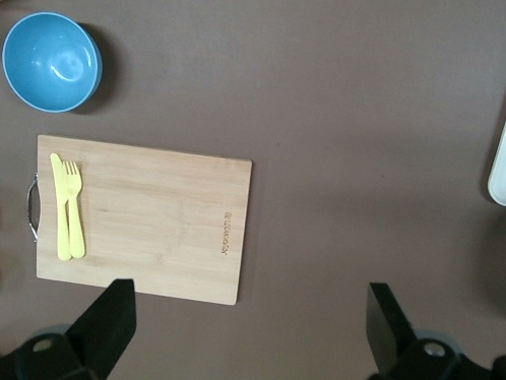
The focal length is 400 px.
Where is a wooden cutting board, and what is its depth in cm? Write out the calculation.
Pixel: (164, 212)
Edge pixels: (40, 208), (243, 232)
Size in pixels = sqrt((243 - 40)**2 + (232 - 208)**2) = 204 px
Physical size ~ 32.5 cm
Distance = focal length * physical size / size in pixels = 400 * 32.5 / 204 = 63.7 cm
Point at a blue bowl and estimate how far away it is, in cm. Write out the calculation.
Pixel: (51, 57)
Edge pixels: (18, 95), (83, 29)
Size in pixels = sqrt((83 - 18)**2 + (95 - 29)**2) = 93 px
Physical size ~ 13.1 cm
Distance = focal length * physical size / size in pixels = 400 * 13.1 / 93 = 56.3 cm
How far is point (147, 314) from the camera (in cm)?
65.6
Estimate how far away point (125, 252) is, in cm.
62.7
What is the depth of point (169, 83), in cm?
59.1
